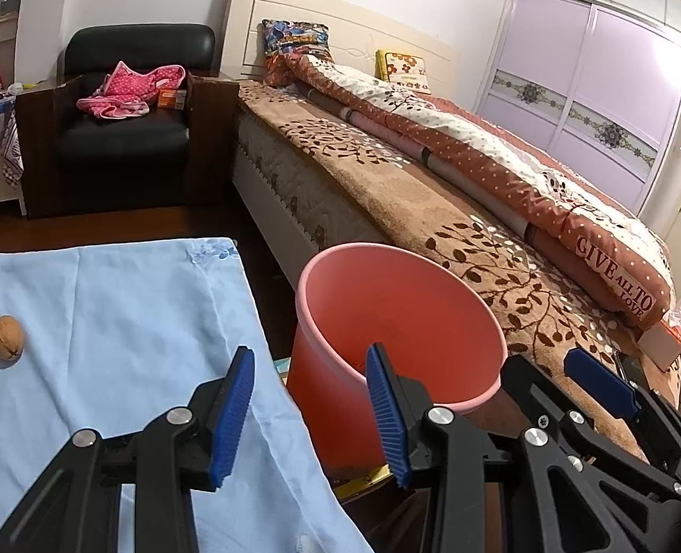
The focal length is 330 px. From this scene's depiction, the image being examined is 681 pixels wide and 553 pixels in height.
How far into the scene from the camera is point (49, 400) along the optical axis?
0.538 ft

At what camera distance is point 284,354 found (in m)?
0.891

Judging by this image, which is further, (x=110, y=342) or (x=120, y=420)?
(x=110, y=342)

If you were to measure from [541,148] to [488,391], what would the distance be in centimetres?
280.9

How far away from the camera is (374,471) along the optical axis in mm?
401

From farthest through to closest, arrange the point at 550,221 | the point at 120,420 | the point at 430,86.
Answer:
the point at 430,86, the point at 550,221, the point at 120,420

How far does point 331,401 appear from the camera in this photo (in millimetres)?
265

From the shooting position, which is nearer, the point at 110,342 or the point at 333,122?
the point at 110,342

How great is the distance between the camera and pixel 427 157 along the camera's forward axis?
2.561 feet

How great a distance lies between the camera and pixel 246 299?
309 mm

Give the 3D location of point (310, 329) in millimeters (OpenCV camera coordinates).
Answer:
(-23, 42, 256)

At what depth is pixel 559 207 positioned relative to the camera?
19.53 inches

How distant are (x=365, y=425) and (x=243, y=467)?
0.365 feet

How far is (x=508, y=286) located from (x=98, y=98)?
1539 millimetres

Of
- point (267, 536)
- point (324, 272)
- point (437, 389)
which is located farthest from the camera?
point (437, 389)

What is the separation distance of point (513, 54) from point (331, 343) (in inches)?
124.51

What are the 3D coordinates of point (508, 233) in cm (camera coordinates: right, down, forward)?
(32.8, -8.1, 58.4)

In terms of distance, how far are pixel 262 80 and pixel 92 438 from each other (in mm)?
1882

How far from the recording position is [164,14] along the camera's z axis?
1160mm

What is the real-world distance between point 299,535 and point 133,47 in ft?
5.995

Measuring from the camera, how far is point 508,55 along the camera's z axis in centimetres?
224.4

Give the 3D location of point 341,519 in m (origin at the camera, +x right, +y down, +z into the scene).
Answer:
(0.005, 0.163, 0.179)

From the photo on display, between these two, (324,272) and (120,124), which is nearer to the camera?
(324,272)
